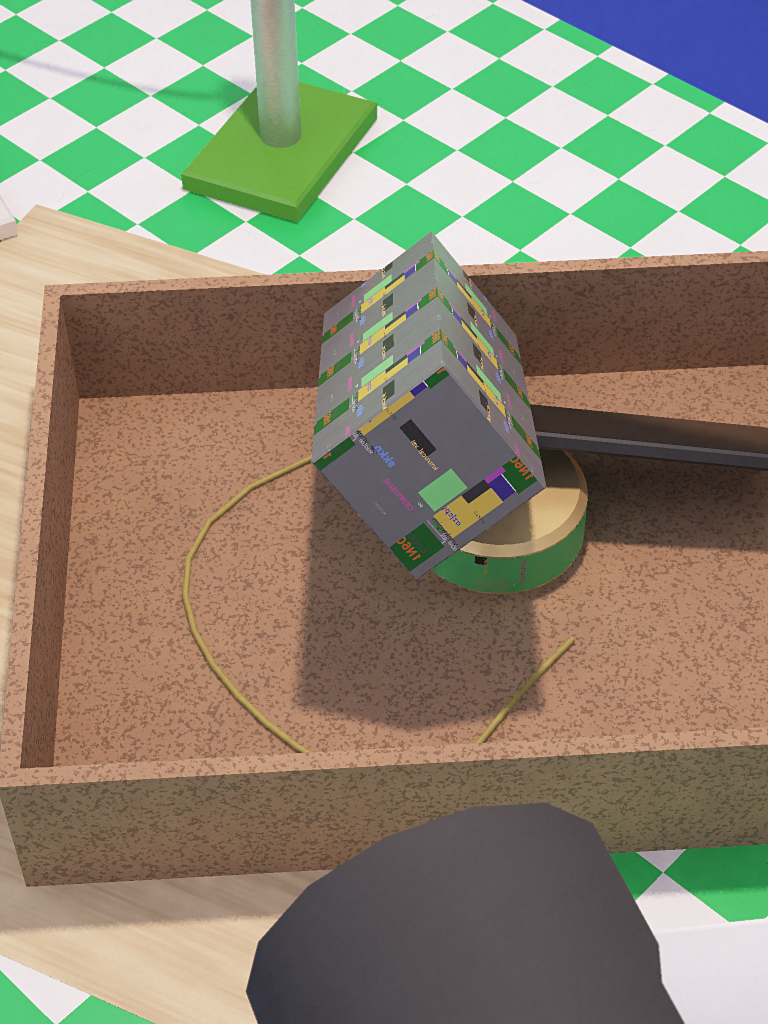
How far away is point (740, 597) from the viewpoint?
0.894 m

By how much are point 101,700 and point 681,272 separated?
0.359 meters

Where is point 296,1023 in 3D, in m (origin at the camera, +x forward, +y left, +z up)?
(0.383, 0.018, -0.104)

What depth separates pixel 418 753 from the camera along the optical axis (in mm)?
749

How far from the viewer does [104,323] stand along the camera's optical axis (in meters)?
0.952

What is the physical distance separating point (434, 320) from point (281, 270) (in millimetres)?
273

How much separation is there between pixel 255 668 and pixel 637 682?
0.176 metres

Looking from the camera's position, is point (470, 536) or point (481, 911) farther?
point (470, 536)

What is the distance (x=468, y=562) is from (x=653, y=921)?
190 millimetres

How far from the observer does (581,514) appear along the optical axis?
2.914 ft

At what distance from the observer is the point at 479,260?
106.6cm

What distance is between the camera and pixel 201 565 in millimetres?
911

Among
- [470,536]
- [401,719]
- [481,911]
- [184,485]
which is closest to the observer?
[481,911]

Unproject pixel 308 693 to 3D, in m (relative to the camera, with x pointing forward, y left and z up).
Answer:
(0.859, 0.034, -0.083)

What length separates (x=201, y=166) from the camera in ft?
3.617

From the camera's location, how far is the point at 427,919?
374 millimetres

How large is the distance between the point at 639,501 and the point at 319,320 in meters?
0.186

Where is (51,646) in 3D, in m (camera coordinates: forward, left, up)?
(0.847, 0.150, -0.061)

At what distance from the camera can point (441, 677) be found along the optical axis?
864mm

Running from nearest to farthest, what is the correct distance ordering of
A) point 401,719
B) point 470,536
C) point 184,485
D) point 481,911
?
1. point 481,911
2. point 470,536
3. point 401,719
4. point 184,485

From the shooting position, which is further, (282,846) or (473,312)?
(473,312)

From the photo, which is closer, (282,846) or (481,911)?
(481,911)
